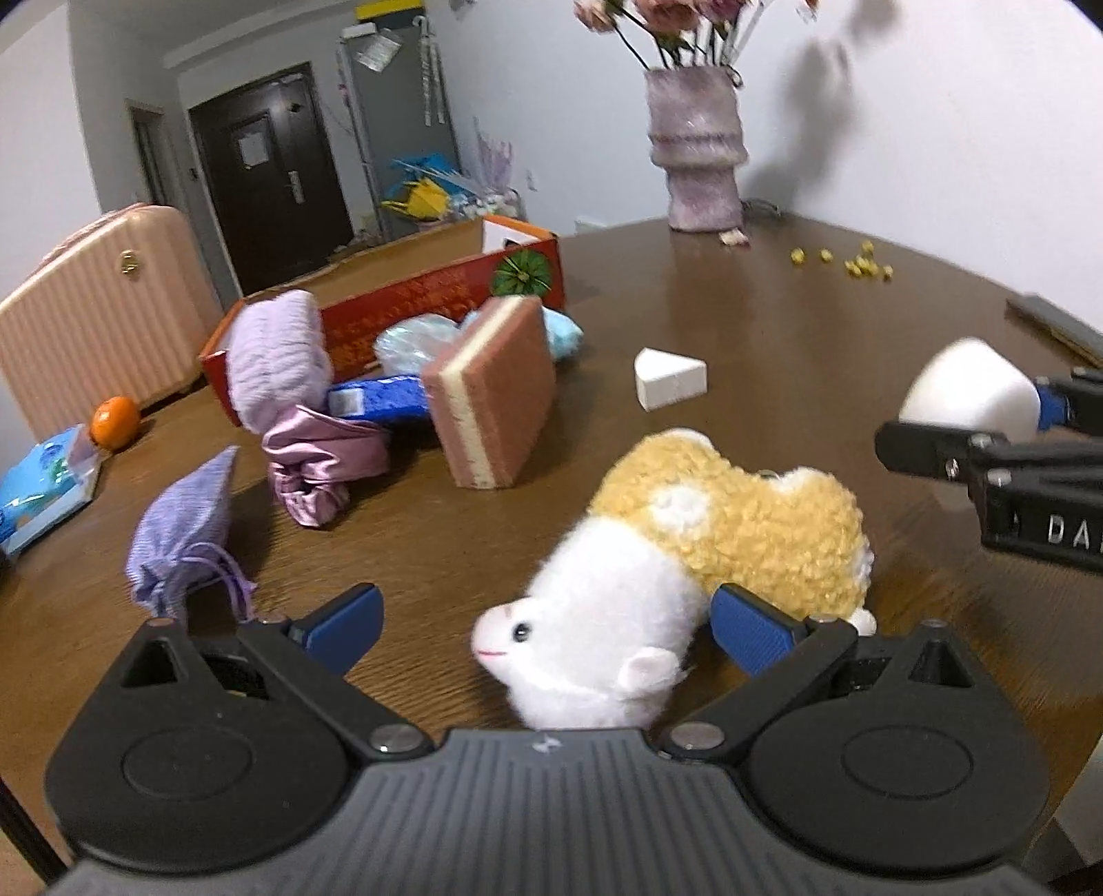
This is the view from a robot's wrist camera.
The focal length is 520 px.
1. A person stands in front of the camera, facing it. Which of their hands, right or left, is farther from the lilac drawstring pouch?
left
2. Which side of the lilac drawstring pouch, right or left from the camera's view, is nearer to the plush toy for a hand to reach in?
right
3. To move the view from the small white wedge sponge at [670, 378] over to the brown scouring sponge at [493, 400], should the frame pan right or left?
left
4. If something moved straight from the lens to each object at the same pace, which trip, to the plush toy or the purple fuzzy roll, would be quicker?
the plush toy
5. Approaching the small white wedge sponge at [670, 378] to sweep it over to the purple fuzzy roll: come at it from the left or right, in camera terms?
right
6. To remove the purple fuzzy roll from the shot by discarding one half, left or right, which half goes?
left
